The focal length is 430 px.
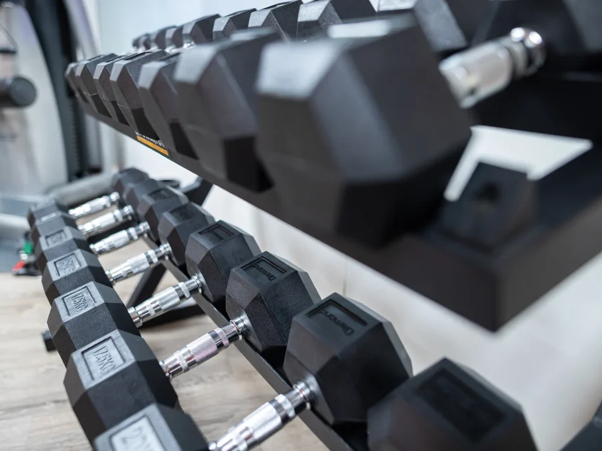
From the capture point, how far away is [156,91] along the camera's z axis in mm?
460

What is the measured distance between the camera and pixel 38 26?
204 centimetres

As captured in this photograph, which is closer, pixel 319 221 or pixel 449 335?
pixel 319 221

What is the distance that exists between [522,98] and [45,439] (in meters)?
1.19

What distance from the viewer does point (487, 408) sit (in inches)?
19.1

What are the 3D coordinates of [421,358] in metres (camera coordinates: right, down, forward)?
(0.26, 0.28, 0.93)

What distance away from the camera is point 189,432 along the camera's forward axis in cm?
51

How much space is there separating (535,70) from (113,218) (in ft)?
4.18

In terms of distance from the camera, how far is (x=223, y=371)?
4.05 ft

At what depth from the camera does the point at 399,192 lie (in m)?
0.25

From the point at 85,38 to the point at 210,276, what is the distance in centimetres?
177

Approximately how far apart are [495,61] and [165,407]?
52 cm

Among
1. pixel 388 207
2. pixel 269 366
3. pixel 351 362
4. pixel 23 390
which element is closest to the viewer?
pixel 388 207

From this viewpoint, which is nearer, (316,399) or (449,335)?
(316,399)

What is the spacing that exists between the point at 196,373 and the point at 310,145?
111 cm

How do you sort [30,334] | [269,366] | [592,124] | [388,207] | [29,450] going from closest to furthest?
[388,207] < [592,124] < [269,366] < [29,450] < [30,334]

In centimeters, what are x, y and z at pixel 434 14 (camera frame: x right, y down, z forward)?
(13, -20, 42)

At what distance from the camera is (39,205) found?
1.43 metres

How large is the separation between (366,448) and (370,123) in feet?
1.60

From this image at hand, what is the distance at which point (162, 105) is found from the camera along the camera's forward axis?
1.51ft

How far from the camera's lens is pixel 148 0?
1.96 m

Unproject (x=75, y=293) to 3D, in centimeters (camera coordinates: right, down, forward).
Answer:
(-44, 13, 83)

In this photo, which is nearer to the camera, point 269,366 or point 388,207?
point 388,207
